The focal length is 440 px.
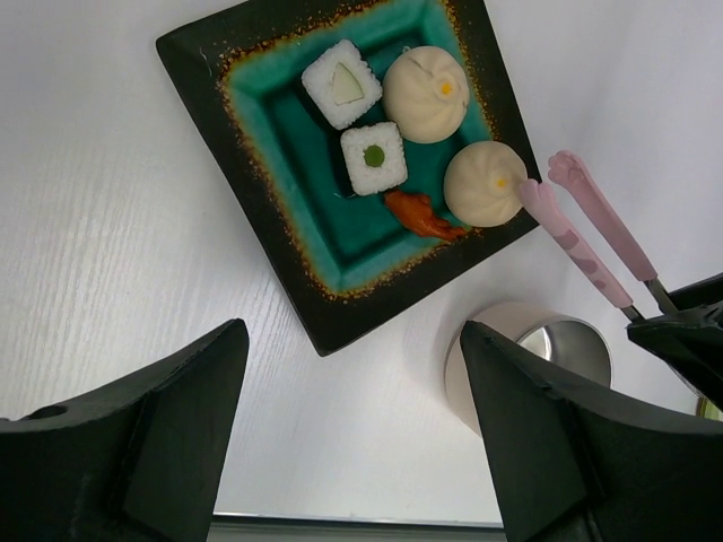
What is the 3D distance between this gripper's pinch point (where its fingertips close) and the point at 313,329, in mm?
137

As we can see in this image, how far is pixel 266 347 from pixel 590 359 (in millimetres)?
251

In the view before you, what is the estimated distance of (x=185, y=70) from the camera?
234mm

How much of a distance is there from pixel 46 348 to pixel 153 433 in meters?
0.23

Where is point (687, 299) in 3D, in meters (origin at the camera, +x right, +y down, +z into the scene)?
(0.194, 0.015, 0.260)

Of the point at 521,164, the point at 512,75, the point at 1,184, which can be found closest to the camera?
the point at 1,184

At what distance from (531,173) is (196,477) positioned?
11.92 inches

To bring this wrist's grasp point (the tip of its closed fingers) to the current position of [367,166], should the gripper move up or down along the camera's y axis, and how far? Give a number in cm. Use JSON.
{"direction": "up", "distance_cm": 8.6}

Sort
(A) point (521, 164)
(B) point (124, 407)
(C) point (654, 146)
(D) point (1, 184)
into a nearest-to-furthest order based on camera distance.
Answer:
1. (B) point (124, 407)
2. (D) point (1, 184)
3. (A) point (521, 164)
4. (C) point (654, 146)

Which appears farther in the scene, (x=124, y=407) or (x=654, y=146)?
(x=654, y=146)

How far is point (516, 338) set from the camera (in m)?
0.30

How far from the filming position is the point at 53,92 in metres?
0.23

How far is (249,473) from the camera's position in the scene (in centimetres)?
31.1

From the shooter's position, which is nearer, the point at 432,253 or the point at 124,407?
the point at 124,407

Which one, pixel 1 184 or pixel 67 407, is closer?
pixel 67 407

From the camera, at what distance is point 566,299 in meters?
0.39

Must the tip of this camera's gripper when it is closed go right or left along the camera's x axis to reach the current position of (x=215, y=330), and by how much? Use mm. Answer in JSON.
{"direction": "left", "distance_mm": 42}

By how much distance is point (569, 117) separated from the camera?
0.36m

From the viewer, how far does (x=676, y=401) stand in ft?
1.55

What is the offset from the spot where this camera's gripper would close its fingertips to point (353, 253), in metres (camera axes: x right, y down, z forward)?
(-0.005, -0.034, 0.150)

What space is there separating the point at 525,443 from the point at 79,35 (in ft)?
0.94

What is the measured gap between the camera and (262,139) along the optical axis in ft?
0.86

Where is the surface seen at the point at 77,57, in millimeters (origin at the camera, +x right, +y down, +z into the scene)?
(-154, -118, 235)

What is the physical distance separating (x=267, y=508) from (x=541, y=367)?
11.33 inches

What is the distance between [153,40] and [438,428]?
338 mm

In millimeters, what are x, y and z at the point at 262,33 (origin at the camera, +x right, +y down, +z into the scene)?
(-57, -137, 248)

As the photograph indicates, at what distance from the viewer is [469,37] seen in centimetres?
29.5
